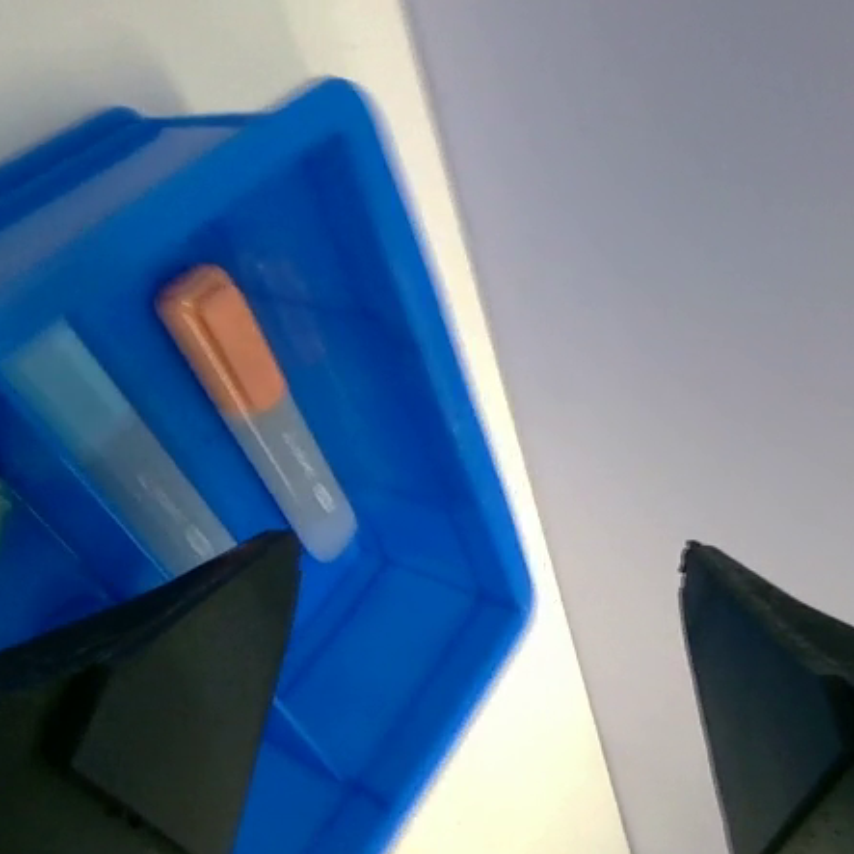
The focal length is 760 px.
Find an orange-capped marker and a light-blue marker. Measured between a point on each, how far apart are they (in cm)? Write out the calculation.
Orange-capped marker: pixel (255, 407), depth ≈ 23.6 cm
Light-blue marker: pixel (114, 448), depth ≈ 19.5 cm
Difference across the image ≈ 2.7 cm
Depth difference = 23.6 − 19.5 = 4.1 cm
Distance = √(difference across the image² + depth difference²) = √(2.7² + 4.1²) = 4.9 cm
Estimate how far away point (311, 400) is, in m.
0.25
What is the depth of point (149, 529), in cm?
20.8
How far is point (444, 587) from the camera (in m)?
0.29
